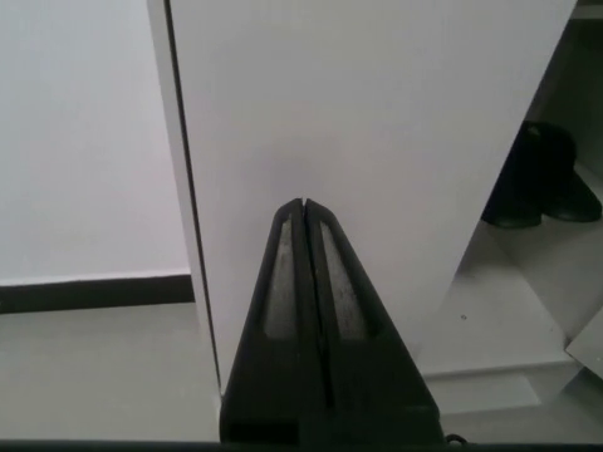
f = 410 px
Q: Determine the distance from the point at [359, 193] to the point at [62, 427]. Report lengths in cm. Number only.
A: 55.2
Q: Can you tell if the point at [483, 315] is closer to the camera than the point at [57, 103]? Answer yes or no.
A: No
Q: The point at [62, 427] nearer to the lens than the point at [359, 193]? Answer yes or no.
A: No
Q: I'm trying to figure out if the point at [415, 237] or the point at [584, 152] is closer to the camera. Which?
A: point at [415, 237]
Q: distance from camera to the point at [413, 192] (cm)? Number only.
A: 31.7
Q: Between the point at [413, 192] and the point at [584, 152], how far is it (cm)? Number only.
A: 34.5
